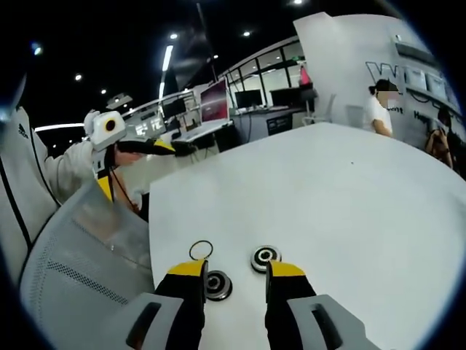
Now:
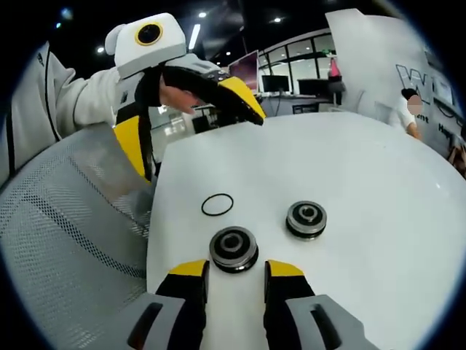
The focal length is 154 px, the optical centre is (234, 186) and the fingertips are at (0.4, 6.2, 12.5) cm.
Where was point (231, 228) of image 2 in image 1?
[212, 272]
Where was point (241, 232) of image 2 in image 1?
[219, 275]
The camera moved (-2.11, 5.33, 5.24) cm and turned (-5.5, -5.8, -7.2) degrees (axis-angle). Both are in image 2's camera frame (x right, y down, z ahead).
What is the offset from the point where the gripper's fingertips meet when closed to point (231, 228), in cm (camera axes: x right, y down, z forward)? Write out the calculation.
In image 1: (212, 272)
Lens distortion: too large to triangulate
Estimated depth: about 14.0 cm
Right of the camera = (x - centre x) * depth / focal length = (231 - 234) * 14.0 / 154 = -0.3 cm
Down from the camera = (y - centre y) * depth / focal length = (228 - 186) * 14.0 / 154 = 3.8 cm
From the fingertips = (right, down, depth) - fingertips = (-0.3, 3.8, 14.0) - (0.4, 6.2, 12.5) = (-0.7, -2.4, 1.5) cm
Is that point where the fingertips would close? no
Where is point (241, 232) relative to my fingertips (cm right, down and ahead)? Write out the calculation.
In image 1: (219, 275)
Lens distortion: too large to triangulate
Estimated depth: about 13.4 cm
Right of the camera: about 0.6 cm
Down from the camera: about 4.2 cm
From the fingertips = (right, down, depth) - fingertips = (0.6, 4.2, 13.4) - (0.4, 6.2, 12.5) = (0.2, -2.0, 0.9) cm
Is that point where the fingertips would close? no
